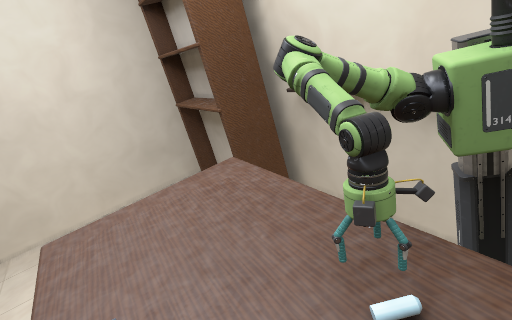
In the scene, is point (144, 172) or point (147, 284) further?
point (144, 172)

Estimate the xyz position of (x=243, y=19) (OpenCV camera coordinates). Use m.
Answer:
(-0.095, -1.066, 2.472)

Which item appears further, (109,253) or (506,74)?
(109,253)

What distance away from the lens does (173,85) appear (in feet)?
11.10

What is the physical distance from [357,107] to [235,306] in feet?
1.82

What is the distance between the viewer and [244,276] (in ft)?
2.89

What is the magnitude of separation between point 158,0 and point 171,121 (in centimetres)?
137.3

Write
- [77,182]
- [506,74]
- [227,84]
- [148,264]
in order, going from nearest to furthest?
1. [506,74]
2. [148,264]
3. [227,84]
4. [77,182]

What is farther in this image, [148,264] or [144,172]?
[144,172]

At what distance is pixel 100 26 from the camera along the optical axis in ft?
11.21

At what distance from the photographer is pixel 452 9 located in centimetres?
142.0

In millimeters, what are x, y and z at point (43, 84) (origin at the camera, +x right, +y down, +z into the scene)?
(-2127, -756, 3261)

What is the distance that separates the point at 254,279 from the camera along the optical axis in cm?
85.9

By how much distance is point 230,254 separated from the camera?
98.8 cm

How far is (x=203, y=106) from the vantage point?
9.227 feet

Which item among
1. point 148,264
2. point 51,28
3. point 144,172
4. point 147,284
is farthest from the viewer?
point 144,172

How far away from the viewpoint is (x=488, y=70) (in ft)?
2.25

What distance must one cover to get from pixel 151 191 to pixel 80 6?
83.62 inches

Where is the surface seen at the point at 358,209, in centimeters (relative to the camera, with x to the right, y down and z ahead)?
(15.8, 7.6, 50.3)

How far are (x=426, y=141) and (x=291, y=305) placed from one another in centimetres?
142.9

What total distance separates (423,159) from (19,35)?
3.63 metres

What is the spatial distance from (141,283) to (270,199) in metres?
0.52

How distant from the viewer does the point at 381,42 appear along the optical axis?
178.2 cm
